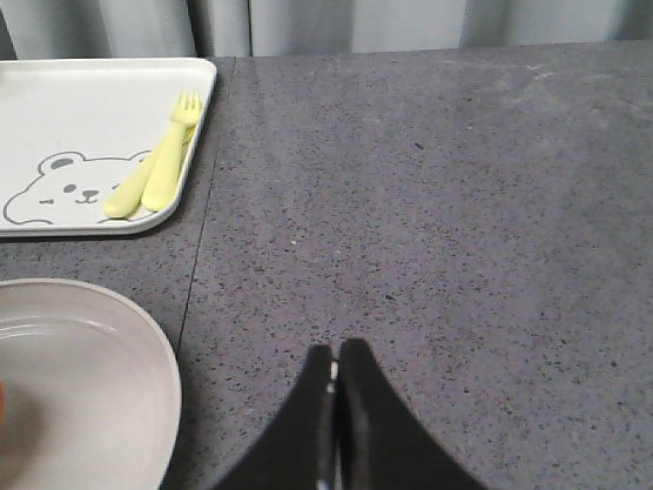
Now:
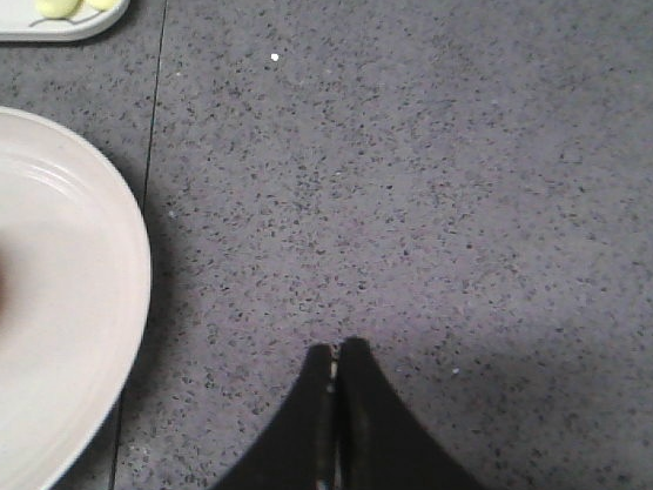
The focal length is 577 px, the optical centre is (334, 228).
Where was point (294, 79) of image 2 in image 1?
[309, 258]
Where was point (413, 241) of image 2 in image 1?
[415, 387]
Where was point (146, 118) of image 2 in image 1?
[184, 291]
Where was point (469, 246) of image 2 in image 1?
[466, 391]
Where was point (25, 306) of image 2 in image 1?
[62, 450]
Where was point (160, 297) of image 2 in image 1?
[184, 442]
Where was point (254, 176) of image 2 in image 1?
[273, 335]
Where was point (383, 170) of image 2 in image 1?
[386, 328]
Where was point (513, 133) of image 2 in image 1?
[498, 296]
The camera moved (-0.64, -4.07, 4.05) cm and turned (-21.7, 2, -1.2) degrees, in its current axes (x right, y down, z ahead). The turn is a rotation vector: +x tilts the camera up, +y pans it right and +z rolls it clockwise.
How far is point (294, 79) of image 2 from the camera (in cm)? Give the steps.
Match in image 1: (309, 258)
Lens distortion: small
Corrected for the turn = (309, 258) rotated by (21.7, -2, 1.2) degrees = (288, 31)
Parallax in y = 31 − 79 = -48 px
Pixels from centre = 31 − 228 = -197 px
Depth = (focal length × move down − pixels from centre × move ahead) ÷ parallax = (577 × (-4.07) − (-197) × 4.05) ÷ (-48) = (-2348.39 − (-797.85)) ÷ (-48) = -1550.54 ÷ (-48) = 32.3 cm
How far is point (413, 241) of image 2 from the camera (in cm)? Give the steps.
Match in image 1: (415, 387)
Lens distortion: small
Corrected for the turn = (415, 387) rotated by (21.7, -2, 1.2) degrees = (391, 166)
Parallax in y = 166 − 241 = -75 px
Pixels from centre = 166 − 228 = -62 px
Depth = (focal length × move down − pixels from centre × move ahead) ÷ parallax = (577 × (-4.07) − (-62) × 4.05) ÷ (-75) = (-2348.39 − (-251.1)) ÷ (-75) = -2097.29 ÷ (-75) = 28.0 cm
